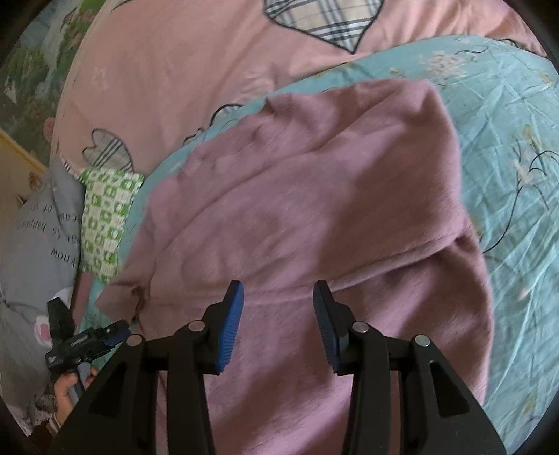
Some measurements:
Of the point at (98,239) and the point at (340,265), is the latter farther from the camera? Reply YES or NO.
NO.

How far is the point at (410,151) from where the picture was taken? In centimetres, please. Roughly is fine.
15

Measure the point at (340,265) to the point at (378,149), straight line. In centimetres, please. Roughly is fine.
11

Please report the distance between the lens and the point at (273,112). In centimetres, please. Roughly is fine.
27

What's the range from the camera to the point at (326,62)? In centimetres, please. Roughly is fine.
25

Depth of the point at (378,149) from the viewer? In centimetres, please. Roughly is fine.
17

